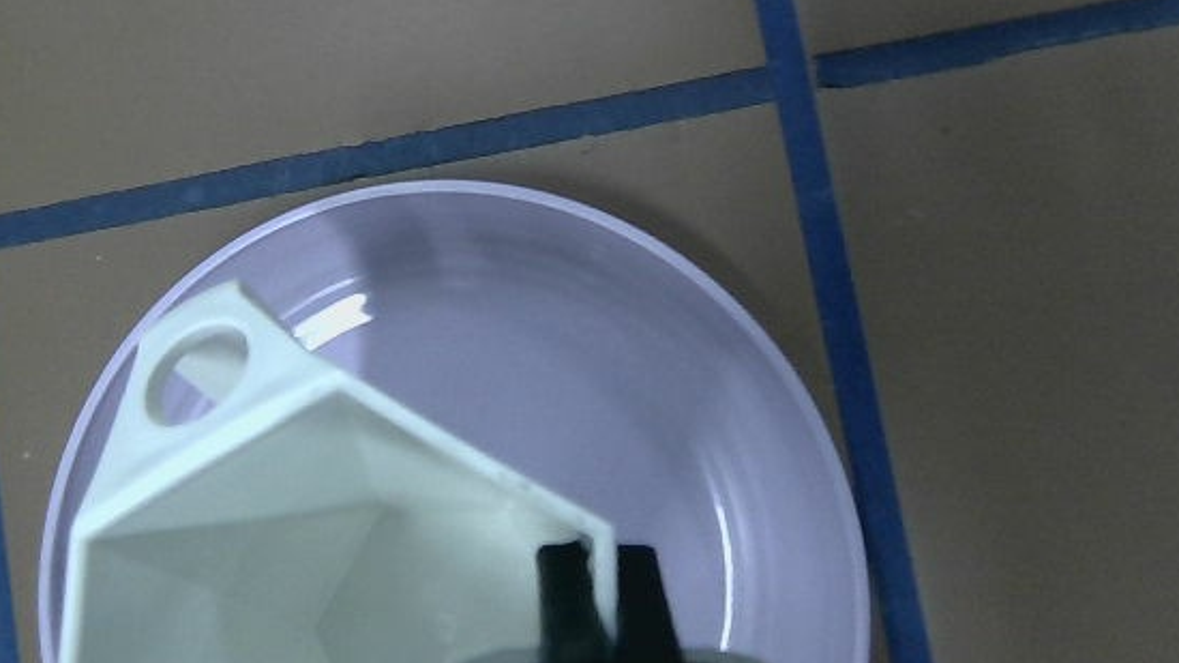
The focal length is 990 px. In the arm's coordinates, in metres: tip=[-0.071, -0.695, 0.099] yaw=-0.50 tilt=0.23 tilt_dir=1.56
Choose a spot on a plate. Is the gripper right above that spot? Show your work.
Plate: pixel (517, 314)
Where the gripper would land: (621, 497)
Error right in the picture ≈ -0.027 m
Error up in the picture ≈ 0.047 m
Picture right, in the arm's axes = (cos(yaw), sin(yaw)) = (cos(-0.50), sin(-0.50)) = (0.878, -0.479)
Picture up, in the arm's axes = (-sin(yaw), cos(yaw)) = (0.479, 0.878)
Move = error right × picture right + error up × picture up = -0.027 × (0.878, -0.479) + 0.047 × (0.479, 0.878) = (-0.001, 0.054) m
Goal = tip + move = (-0.071, -0.695) + (-0.001, 0.054) = (-0.072, -0.641) m
Length of the move = √((-0.001)² + 0.054²) = 0.054 m
Lined up (within 0.02 m)? 0.054 ≥ 0.02, so no
